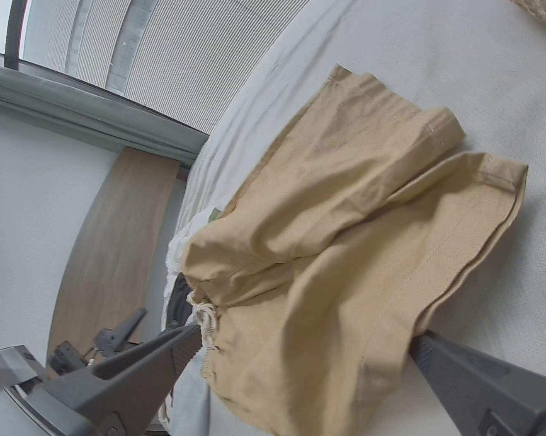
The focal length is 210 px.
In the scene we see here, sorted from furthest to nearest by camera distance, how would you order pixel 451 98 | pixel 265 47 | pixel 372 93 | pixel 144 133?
pixel 144 133, pixel 265 47, pixel 372 93, pixel 451 98

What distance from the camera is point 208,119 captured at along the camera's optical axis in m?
1.268

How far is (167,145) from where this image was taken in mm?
1263

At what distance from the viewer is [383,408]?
10.1cm

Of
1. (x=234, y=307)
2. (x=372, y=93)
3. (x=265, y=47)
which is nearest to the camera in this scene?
(x=372, y=93)

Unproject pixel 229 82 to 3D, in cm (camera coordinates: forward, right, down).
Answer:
(109.1, -26.2, -75.6)

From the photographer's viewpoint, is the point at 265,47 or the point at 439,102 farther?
the point at 265,47

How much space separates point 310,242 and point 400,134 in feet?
0.337

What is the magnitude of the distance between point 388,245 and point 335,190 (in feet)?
0.170

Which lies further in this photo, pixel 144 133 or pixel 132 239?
pixel 144 133

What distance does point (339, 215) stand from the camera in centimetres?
13.0

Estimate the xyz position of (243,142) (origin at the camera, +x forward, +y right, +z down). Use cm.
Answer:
(52.9, -7.8, -18.9)

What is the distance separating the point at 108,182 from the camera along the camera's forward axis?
1.066 m

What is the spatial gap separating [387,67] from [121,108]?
1380 mm

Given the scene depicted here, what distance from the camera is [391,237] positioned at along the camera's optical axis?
0.119 metres

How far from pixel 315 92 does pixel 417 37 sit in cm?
16.7

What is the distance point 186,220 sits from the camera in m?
0.924

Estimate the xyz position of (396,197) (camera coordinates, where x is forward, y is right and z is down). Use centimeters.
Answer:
(11.5, 7.3, -1.3)

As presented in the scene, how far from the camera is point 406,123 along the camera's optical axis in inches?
5.52

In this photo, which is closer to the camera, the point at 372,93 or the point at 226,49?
the point at 372,93

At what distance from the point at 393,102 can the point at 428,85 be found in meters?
0.034

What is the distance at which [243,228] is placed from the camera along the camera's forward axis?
0.621 feet

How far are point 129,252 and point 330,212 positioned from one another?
3.624 feet
